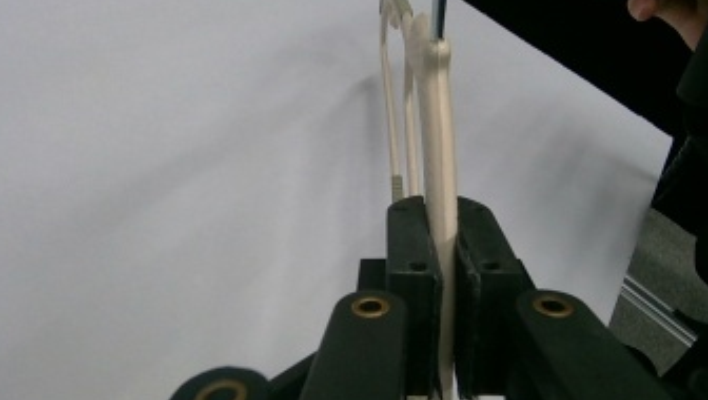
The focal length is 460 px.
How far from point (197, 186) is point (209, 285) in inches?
2.20

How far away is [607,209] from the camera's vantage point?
0.32 meters

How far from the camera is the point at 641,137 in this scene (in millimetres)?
396

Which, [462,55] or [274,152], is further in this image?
[462,55]

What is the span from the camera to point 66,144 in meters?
0.23

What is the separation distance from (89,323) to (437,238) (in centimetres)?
15.2

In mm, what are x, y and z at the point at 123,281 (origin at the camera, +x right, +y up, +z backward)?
(-94, -33, -194)

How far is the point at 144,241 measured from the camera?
0.21 m

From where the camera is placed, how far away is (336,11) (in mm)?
381

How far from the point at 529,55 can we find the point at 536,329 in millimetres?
430

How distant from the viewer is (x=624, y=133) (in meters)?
0.39

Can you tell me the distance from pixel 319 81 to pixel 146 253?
0.545ft

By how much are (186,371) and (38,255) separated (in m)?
0.08

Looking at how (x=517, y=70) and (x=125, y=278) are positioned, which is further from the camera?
(x=517, y=70)

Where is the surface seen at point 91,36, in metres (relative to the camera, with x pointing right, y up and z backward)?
(-0.153, 0.096, -0.281)

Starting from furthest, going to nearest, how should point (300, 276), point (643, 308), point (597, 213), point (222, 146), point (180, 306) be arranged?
point (643, 308), point (597, 213), point (222, 146), point (300, 276), point (180, 306)

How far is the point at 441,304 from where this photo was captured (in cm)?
8.8

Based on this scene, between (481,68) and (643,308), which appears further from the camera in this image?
(643,308)

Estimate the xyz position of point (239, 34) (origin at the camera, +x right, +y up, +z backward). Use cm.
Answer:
(-7.8, 11.4, -32.3)

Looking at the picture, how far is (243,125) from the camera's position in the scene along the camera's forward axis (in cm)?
27.0

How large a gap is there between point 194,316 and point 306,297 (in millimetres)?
48

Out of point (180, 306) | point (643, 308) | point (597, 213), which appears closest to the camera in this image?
point (180, 306)

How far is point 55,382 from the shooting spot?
0.17m
